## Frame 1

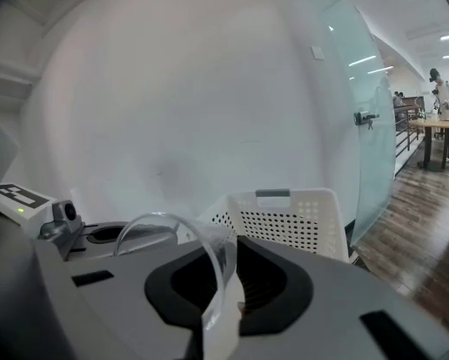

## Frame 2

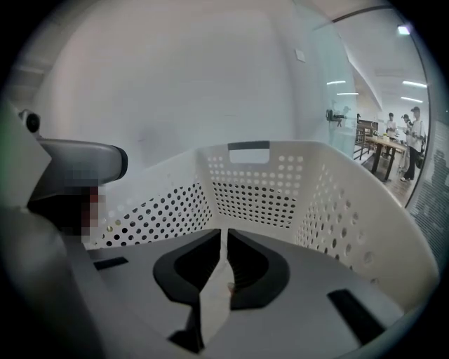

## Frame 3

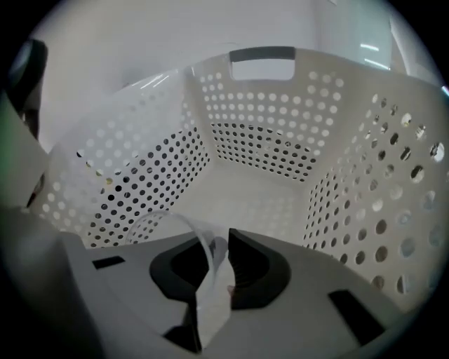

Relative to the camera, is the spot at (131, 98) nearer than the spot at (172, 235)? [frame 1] No
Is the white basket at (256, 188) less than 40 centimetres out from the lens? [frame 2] Yes
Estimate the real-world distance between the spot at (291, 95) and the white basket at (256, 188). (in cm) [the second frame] Best guess: 67.6 centimetres.
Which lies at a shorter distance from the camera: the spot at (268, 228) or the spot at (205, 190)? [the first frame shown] The spot at (268, 228) is nearer.
